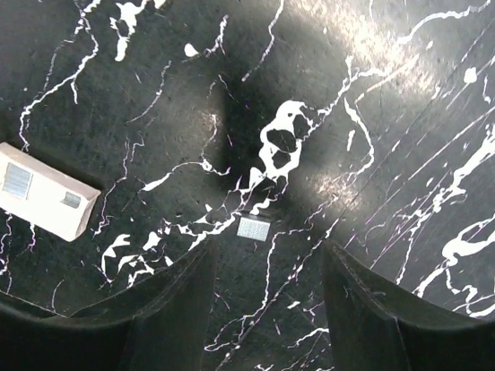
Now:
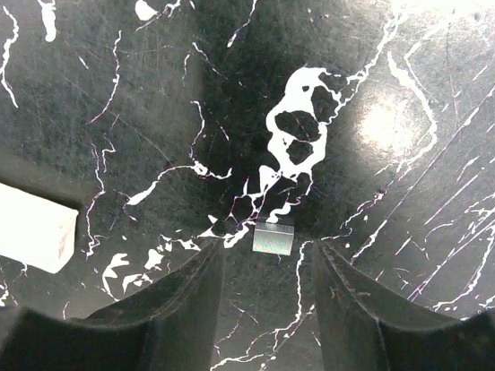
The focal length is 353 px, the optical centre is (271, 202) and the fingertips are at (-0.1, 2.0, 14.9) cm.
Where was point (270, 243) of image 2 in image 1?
[251, 232]
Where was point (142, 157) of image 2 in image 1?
[163, 152]
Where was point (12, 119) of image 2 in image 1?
[68, 112]
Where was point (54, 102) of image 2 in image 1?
[107, 103]
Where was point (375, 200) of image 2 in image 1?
[331, 201]
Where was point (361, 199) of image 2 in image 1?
[322, 200]
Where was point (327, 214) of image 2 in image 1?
[296, 210]
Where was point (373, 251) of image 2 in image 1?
[327, 244]
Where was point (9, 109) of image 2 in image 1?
[69, 104]
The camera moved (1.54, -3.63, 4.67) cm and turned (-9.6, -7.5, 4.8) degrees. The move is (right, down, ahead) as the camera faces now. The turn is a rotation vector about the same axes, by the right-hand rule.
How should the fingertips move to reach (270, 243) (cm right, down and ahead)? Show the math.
Same point in image 1: (251, 232)
Lens distortion: small
Corrected for the turn = (251, 232) rotated by (9.6, 7.5, -4.8) degrees = (297, 172)
Parallax in y = 172 - 243 = -71 px
Pixels from centre = 172 - 202 = -30 px
Depth = (focal length * move down - pixels from centre * move ahead) / parallax = (353 * (-3.63) - (-30) * 4.67) / (-71) = (-1281.39 - (-140.1)) / (-71) = -1141.29 / (-71) = 16.1 cm
Right of the camera = (x - centre x) * depth / focal length = (270 - 271) * 16.1 / 353 = 0.0 cm
Down from the camera = (y - centre y) * depth / focal length = (243 - 202) * 16.1 / 353 = 1.9 cm
From the fingertips = (right, down, depth) - fingertips = (0.0, 1.9, 16.1) - (-0.1, 2.0, 14.9) = (0.1, -0.1, 1.2) cm
Would closing now pinch that exact spot? maybe
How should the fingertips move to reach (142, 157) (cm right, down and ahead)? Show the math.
Same point in image 1: (163, 152)
Lens distortion: small
Corrected for the turn = (163, 152) rotated by (9.6, 7.5, -4.8) degrees = (203, 100)
Parallax in x = 203 - 142 = 61 px
Pixels from centre = 203 - 271 = -68 px
Depth = (focal length * move right - pixels from centre * move ahead) / parallax = (353 * 1.54 - (-68) * 4.67) / 61 = (543.62 - (-317.56)) / 61 = 861.18 / 61 = 14.1 cm
Right of the camera = (x - centre x) * depth / focal length = (142 - 271) * 14.1 / 353 = -5.2 cm
Down from the camera = (y - centre y) * depth / focal length = (157 - 202) * 14.1 / 353 = -1.8 cm
From the fingertips = (right, down, depth) - fingertips = (-5.2, -1.8, 14.1) - (-0.1, 2.0, 14.9) = (-5.1, -3.8, -0.8) cm
Would closing now pinch that exact spot? no
